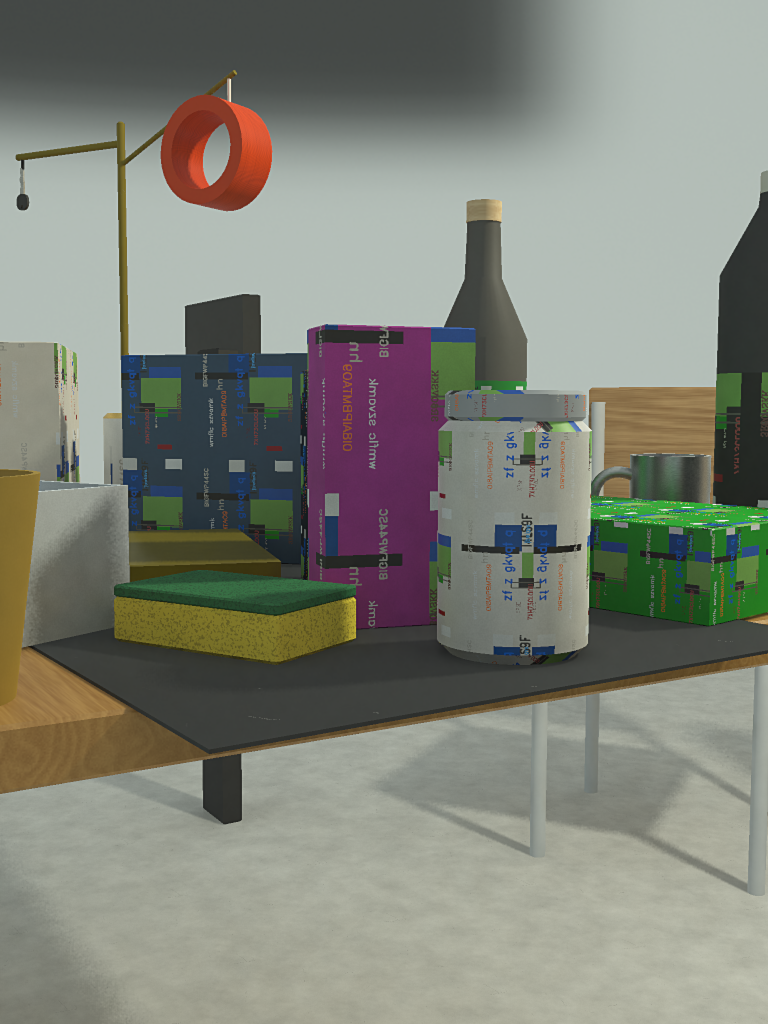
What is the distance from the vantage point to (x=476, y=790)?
7.897 ft

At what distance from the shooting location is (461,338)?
64.8 centimetres

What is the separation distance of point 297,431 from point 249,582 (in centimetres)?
30.2

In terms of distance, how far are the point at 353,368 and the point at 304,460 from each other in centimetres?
18.4

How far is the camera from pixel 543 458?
543 mm

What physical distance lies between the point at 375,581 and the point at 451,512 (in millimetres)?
99

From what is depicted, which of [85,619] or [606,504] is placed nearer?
[85,619]

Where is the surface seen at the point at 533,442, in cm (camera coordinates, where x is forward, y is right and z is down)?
(54.1, 7.1, -3.3)

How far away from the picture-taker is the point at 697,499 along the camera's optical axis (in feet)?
3.133

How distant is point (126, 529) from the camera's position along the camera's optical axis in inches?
25.73

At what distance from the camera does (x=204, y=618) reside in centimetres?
57.5

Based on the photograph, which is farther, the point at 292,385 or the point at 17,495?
the point at 292,385

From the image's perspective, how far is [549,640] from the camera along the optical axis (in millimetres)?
553

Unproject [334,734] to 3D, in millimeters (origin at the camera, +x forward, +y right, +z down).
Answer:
(535, -23, 105)

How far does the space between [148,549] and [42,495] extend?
0.189 metres

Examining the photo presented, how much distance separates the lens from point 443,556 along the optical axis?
1.877 feet
